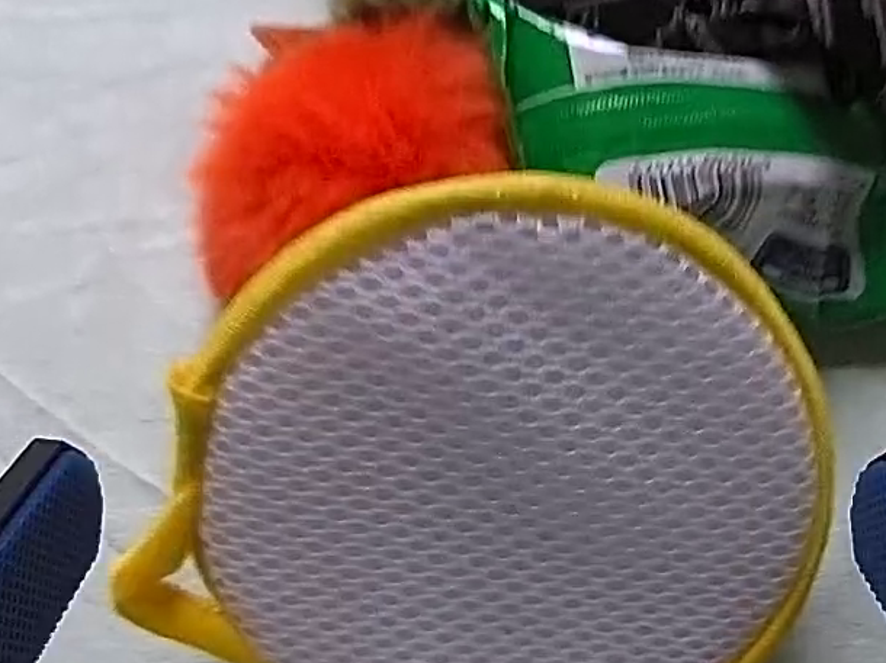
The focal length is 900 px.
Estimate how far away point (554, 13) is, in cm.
19.2
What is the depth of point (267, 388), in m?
0.124
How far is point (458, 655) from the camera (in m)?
0.127
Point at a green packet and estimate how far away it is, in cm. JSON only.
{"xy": [798, 177], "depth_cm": 15.9}
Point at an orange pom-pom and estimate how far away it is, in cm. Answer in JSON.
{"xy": [353, 110], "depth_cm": 14.7}
